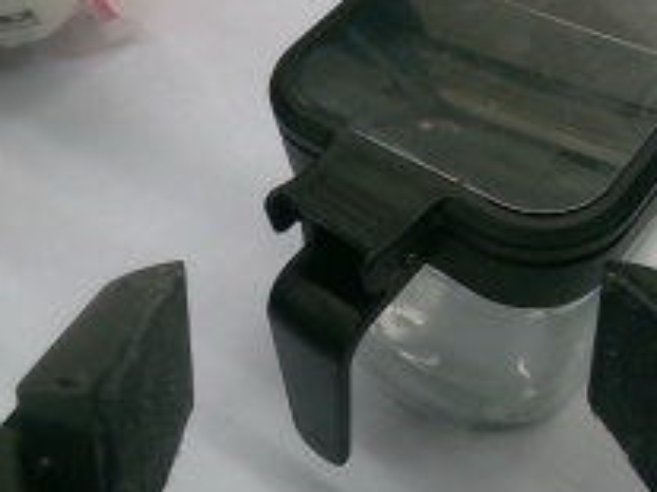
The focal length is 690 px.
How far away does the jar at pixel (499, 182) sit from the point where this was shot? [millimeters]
114 mm.
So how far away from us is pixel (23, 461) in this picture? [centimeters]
6.7 cm.
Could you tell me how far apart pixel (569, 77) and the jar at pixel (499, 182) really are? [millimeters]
28 mm.
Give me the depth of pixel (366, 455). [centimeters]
17.5 cm.
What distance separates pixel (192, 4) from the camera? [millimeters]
297 mm.
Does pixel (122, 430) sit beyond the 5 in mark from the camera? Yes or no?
No.
